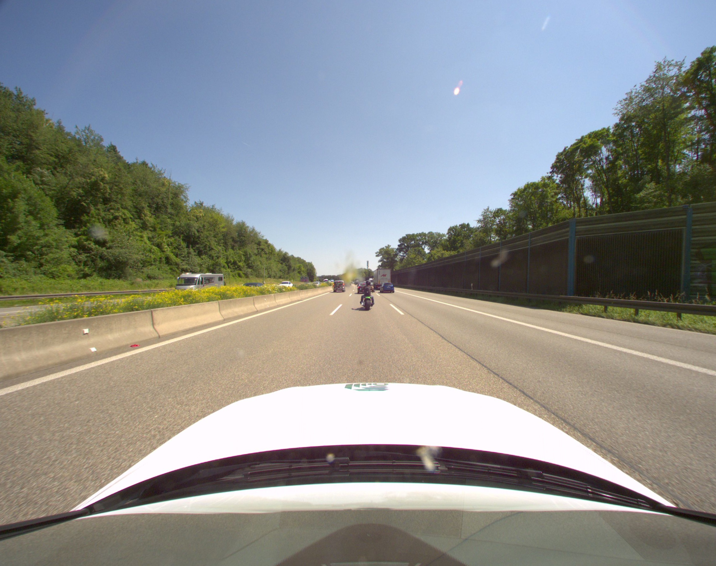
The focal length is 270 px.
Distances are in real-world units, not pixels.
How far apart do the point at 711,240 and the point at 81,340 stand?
21990mm

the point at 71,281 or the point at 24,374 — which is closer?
the point at 24,374

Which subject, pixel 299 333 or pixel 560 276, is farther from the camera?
pixel 560 276

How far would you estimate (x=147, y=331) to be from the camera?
7360 millimetres

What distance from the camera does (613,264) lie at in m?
13.5

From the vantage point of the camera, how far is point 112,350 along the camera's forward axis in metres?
6.17

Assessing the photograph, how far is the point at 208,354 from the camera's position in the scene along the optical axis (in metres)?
5.81

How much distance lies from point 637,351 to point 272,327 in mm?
9598

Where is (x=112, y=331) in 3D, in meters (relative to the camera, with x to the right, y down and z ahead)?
(-5.99, 1.18, 6.40)

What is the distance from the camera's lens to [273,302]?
1781cm

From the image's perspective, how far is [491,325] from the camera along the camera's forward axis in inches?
361

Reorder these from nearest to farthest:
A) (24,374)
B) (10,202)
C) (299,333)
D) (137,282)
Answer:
(24,374)
(299,333)
(10,202)
(137,282)

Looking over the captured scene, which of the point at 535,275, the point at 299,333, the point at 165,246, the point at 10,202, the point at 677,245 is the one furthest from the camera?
the point at 165,246

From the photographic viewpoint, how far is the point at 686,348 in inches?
228

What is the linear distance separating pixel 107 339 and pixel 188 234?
6159 centimetres

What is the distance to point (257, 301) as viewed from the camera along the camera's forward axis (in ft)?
49.6

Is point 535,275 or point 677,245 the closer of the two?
point 677,245

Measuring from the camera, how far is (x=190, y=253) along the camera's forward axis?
5237 centimetres

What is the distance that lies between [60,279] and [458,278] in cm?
4349

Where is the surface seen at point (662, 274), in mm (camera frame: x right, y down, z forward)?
(13914, -341, 12443)

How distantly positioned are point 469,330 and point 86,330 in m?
9.51

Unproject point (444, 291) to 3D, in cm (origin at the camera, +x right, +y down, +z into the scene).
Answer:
(1055, 132, 3448)

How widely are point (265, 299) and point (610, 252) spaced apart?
18782mm
